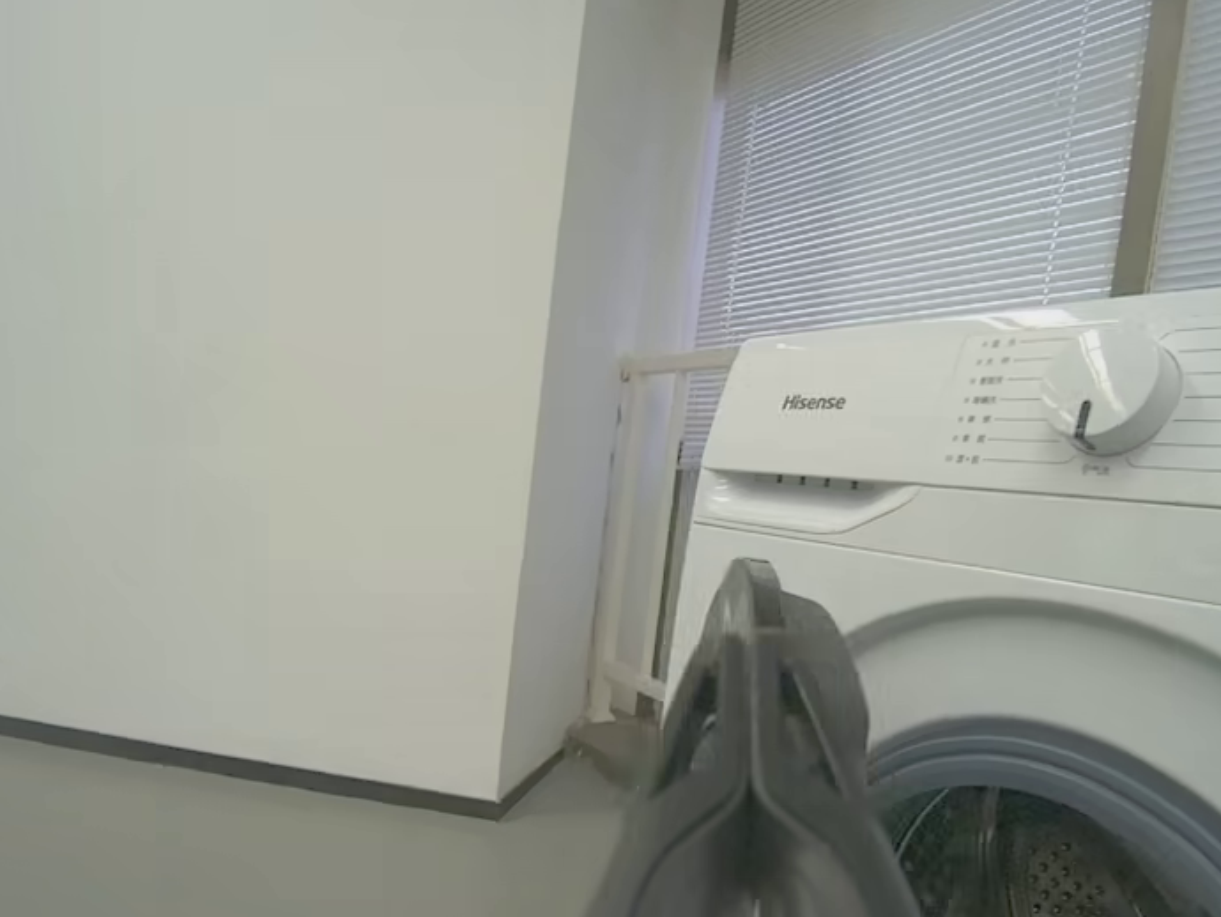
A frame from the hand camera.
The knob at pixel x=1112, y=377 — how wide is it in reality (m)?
About 0.047 m
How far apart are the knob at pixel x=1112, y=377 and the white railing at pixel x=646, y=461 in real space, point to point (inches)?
About 59.6 in
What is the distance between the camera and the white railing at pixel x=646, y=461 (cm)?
About 181.9 cm
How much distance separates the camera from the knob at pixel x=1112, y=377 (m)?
About 0.334 m
